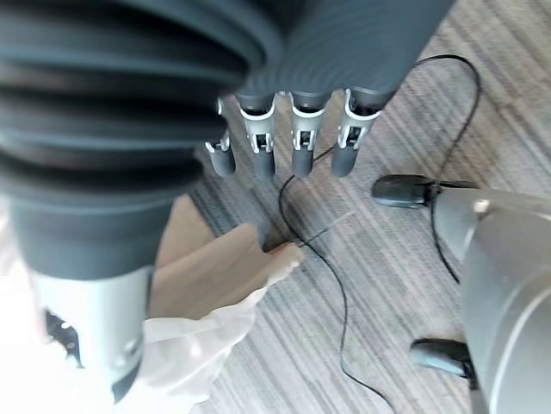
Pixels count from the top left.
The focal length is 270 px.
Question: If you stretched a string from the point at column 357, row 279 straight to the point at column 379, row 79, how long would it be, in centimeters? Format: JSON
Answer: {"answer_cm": 64.5}

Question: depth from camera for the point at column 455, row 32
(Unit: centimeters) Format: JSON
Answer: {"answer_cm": 53.0}

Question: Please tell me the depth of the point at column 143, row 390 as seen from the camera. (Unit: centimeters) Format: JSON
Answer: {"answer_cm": 32.3}

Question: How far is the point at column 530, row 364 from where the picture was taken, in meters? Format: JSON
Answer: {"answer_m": 0.167}

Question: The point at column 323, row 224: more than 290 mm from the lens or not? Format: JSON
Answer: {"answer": true}

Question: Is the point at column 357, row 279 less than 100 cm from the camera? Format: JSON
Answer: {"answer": true}

